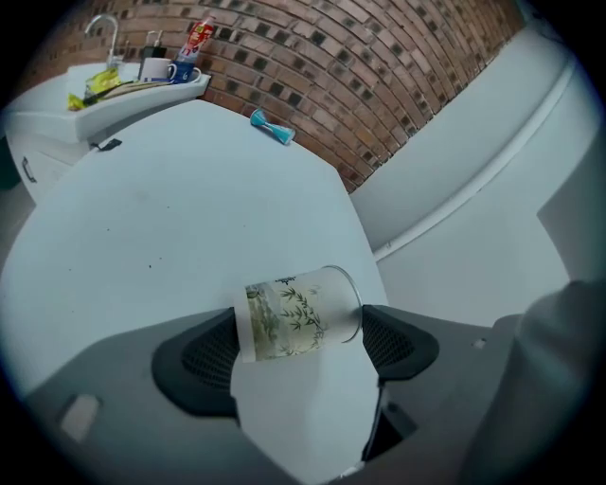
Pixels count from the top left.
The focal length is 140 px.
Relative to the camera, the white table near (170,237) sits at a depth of 0.11m.
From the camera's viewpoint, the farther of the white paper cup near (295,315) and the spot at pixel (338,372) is the spot at pixel (338,372).
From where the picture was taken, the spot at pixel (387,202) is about 0.57m away.
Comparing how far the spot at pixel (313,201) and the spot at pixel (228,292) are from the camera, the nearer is the spot at pixel (228,292).
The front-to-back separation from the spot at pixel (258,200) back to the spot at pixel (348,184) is 0.53m.
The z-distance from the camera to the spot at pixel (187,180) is 0.15m.
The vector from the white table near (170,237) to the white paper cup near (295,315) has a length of 0.13m.
